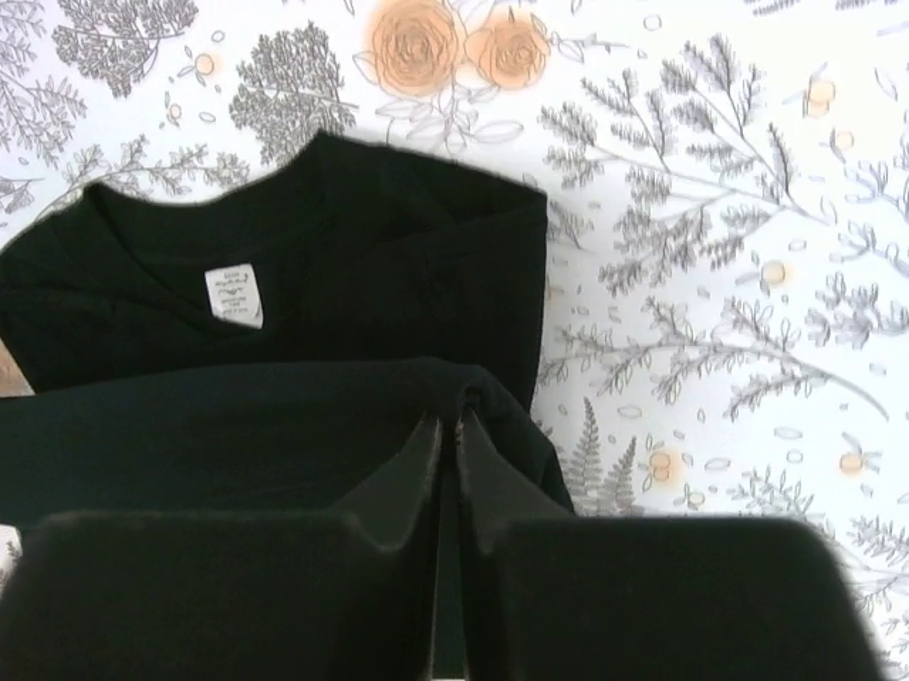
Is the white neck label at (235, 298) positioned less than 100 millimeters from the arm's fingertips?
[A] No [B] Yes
A
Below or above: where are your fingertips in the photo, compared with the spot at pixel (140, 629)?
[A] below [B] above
B
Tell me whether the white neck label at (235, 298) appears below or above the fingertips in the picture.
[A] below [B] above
B
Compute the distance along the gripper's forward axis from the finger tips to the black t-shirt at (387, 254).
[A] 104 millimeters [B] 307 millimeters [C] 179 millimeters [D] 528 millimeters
A
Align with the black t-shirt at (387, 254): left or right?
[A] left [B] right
A
